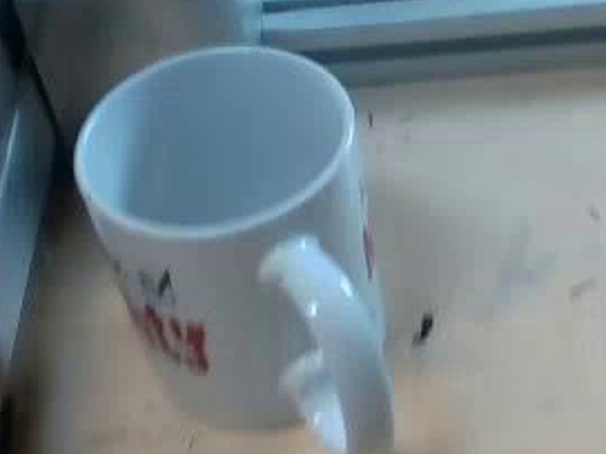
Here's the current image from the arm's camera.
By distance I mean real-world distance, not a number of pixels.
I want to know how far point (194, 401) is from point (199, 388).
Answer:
My estimate is 1.0 centimetres.
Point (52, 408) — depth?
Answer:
Close to 45.4 centimetres.
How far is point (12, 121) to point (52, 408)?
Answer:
That's roughly 10.2 centimetres.
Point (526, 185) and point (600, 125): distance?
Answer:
About 4.2 centimetres apart.
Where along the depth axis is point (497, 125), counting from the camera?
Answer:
Maybe 52.2 centimetres.
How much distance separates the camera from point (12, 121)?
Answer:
48.1 centimetres or so.
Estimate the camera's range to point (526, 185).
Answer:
Approximately 49.7 centimetres.
